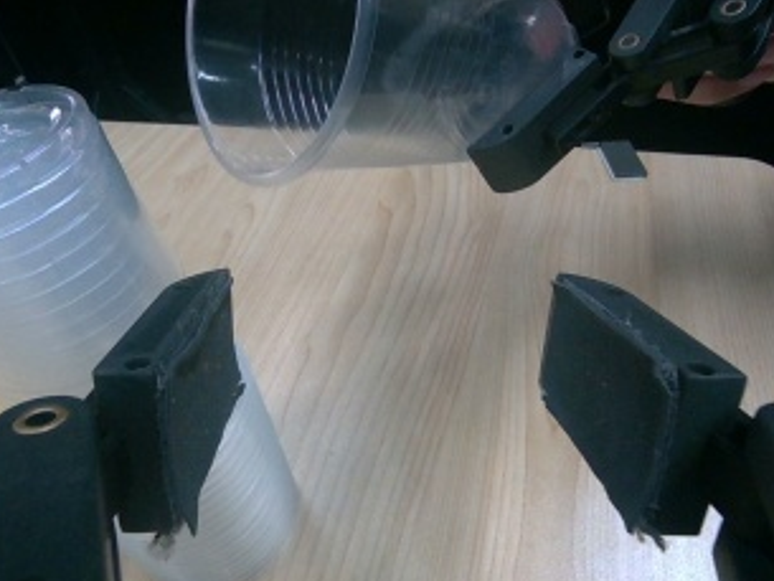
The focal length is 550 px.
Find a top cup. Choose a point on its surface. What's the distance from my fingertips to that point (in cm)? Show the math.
Where the fingertips would meet: at (387, 331), depth ≈ 11.4 cm
Top cup: at (348, 77), depth ≈ 9.9 cm
Forward = object depth − fingertip depth = 9.9 − 11.4 = -1.5 cm
Right of the fingertips ≈ -0.8 cm
Down from the fingertips ≈ -4.7 cm
Distance = √(forward² + right² + down²) = √((-1.5)² + (-0.8)² + (-4.7)²) = 5.0 cm
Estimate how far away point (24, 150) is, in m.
0.108
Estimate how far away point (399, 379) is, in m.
0.281
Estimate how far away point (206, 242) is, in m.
0.383
